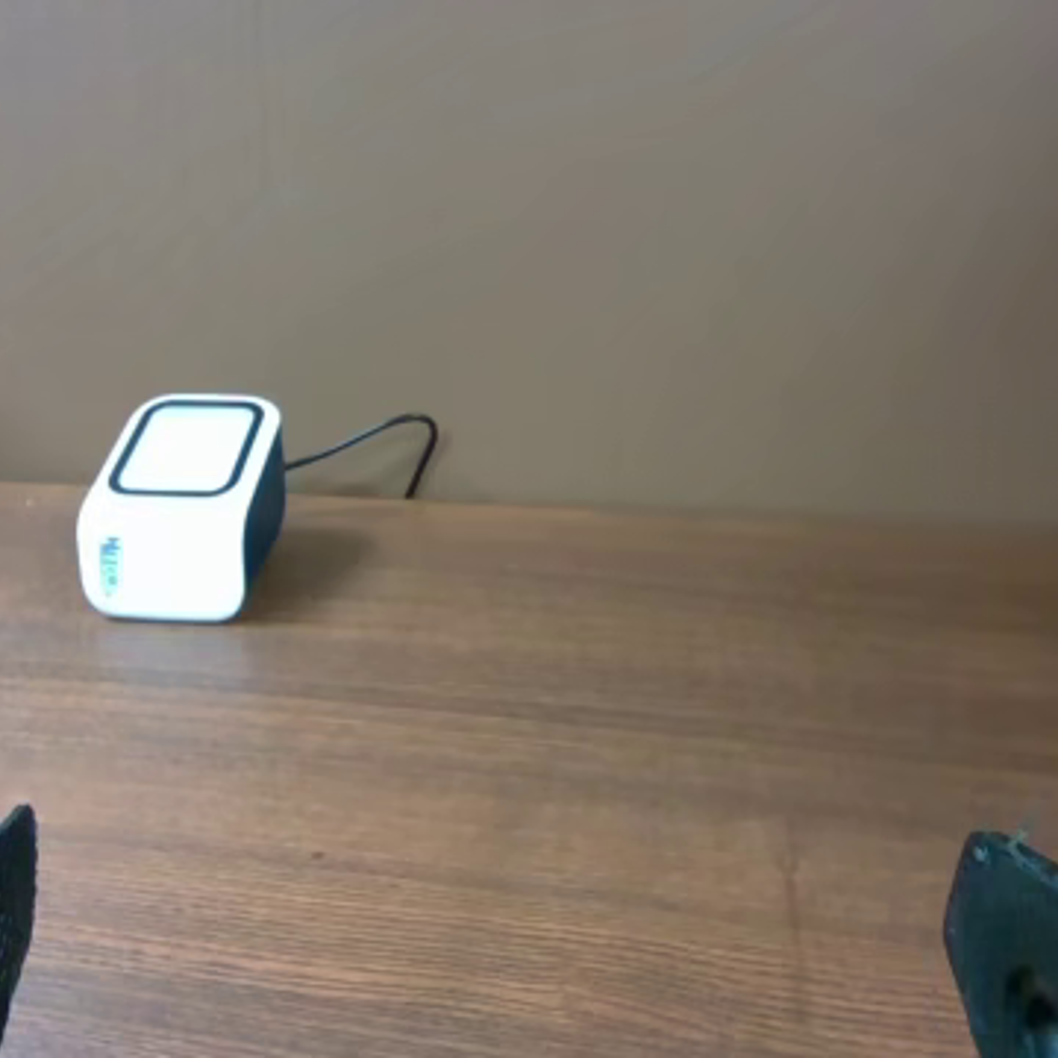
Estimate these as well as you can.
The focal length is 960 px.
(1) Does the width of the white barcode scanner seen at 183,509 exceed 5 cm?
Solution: Yes.
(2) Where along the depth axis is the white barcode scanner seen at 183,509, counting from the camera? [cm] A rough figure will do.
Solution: 49
